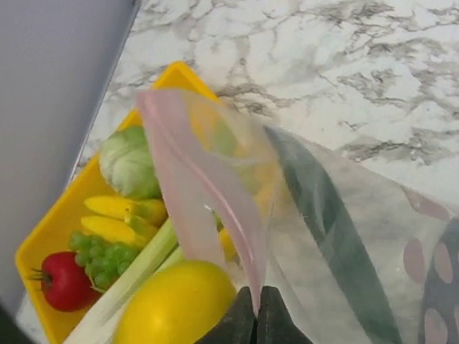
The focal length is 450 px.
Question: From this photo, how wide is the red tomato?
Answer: around 60 mm

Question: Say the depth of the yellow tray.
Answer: around 643 mm

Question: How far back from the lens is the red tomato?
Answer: around 576 mm

